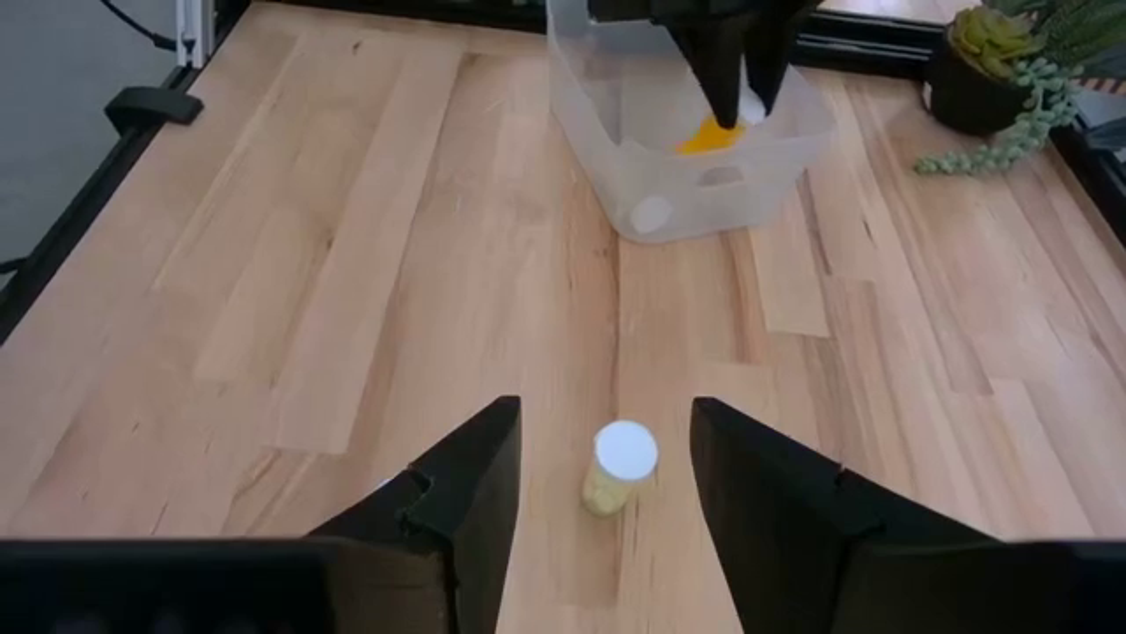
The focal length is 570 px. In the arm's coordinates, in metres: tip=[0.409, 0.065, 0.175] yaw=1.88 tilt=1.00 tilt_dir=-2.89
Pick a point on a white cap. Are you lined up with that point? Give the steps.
White cap: at (623, 441)
Where the gripper would land, going straight down: (549, 605)
Error right in the picture ≈ 0.027 m
Error up in the picture ≈ 0.052 m
Picture right, in the arm's axes = (cos(yaw), sin(yaw)) = (cos(1.88), sin(1.88)) = (-0.304, 0.953)
Picture up, in the arm's axes = (-sin(yaw), cos(yaw)) = (-0.953, -0.304)
Move = error right * picture right + error up * picture up = 0.027 * (-0.304, 0.953) + 0.052 * (-0.953, -0.304) = (-0.058, 0.010) m
Target = tip + move = (0.409, 0.065) + (-0.058, 0.010) = (0.351, 0.075) m
Distance to move = sqrt((-0.058)^2 + 0.010^2) = 0.059 m
Lined up (within 0.02 m)? 0.059 >= 0.02, so no
